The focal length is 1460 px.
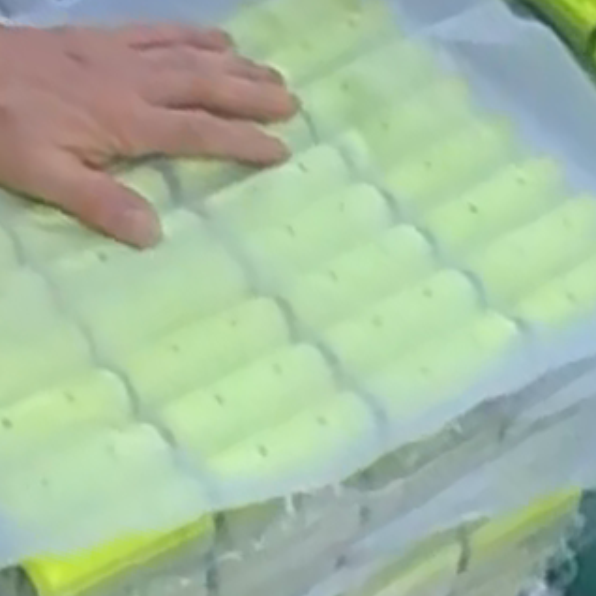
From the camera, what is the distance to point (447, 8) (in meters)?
0.761

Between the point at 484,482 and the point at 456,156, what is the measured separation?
156 millimetres

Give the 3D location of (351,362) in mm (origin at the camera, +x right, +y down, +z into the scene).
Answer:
(23, 27, 619)

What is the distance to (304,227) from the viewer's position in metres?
0.670

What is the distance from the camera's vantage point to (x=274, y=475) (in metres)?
0.569

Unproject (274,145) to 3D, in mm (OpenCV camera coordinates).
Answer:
(-11, -72, 696)

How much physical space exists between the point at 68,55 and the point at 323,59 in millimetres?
133

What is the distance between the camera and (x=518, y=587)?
0.825 m

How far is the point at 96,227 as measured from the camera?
65.3 centimetres

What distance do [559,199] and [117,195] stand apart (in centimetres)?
20.6

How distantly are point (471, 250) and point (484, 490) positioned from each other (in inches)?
4.53

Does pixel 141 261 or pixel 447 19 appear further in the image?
pixel 447 19

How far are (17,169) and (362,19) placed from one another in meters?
0.207

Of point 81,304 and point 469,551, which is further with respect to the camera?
point 469,551

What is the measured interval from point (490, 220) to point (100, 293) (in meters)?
0.183

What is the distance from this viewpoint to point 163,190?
679 millimetres

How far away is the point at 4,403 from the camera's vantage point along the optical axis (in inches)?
22.78

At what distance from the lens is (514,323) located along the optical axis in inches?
25.03

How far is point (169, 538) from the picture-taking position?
0.543 m

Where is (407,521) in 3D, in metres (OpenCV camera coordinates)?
(0.050, 0.102, 0.667)

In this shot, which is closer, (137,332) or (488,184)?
(137,332)
